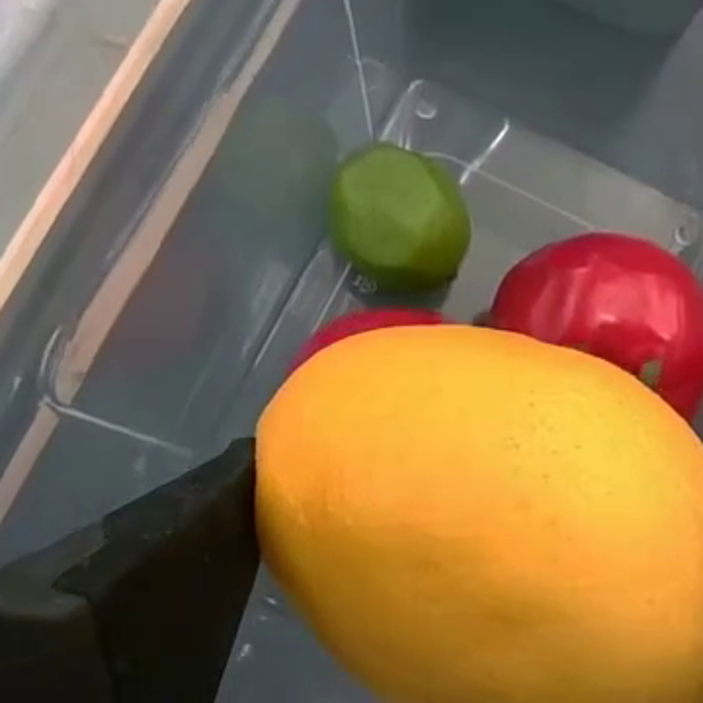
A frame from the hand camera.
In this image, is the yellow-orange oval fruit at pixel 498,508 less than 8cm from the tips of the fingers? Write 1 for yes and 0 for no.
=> 1
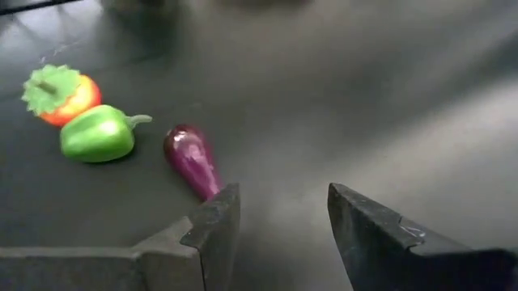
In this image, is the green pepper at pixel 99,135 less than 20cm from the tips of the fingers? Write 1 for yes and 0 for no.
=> 1
